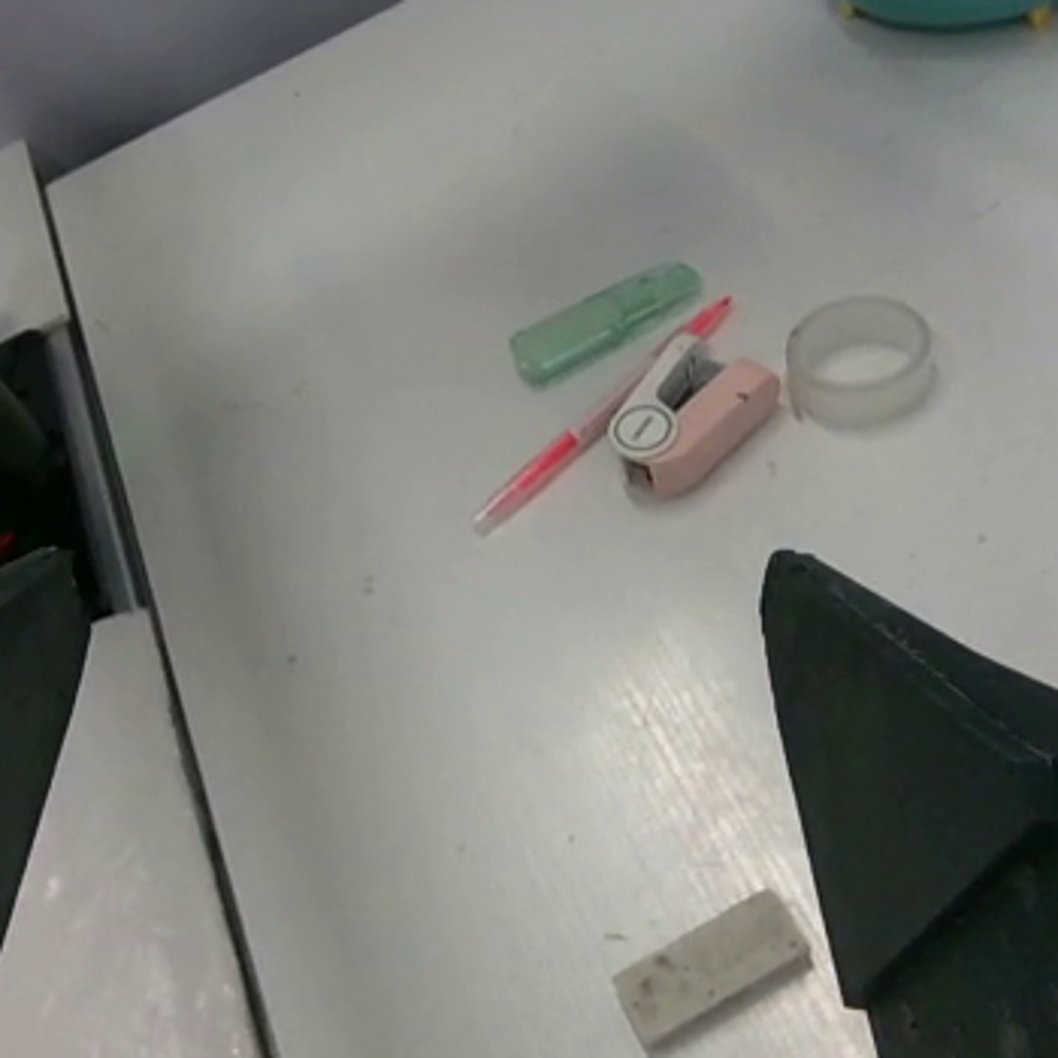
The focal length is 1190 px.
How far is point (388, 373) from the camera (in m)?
0.533
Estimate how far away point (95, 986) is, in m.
0.388
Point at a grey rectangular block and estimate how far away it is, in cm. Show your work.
Pixel: (711, 971)
Edges: (627, 1014), (795, 923)
Size in pixels = √((795 − 627)² + (1014 − 923)²) = 191 px
Actual size ≈ 5.4 cm
Depth = focal length × actual size ÷ size in pixels = 1190 × 5.4 ÷ 191 = 33.6 cm
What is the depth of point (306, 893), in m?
0.392
